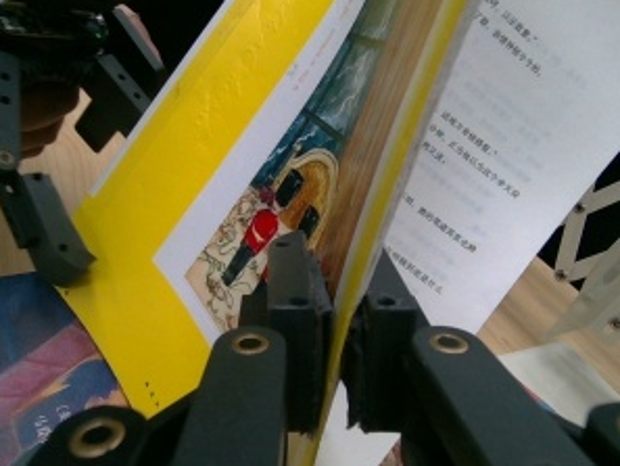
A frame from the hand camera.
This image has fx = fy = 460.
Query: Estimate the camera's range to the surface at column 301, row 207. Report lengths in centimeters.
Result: Depth: 14.8 centimeters.
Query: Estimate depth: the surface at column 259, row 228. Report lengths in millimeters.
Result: The surface at column 259, row 228 sits about 158 millimeters away.
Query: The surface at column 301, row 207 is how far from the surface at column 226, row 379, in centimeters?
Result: Around 9.2 centimeters.
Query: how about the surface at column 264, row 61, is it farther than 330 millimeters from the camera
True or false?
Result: False
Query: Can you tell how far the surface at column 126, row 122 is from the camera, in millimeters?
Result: The depth is 200 millimeters.
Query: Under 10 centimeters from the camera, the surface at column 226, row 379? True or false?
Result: True
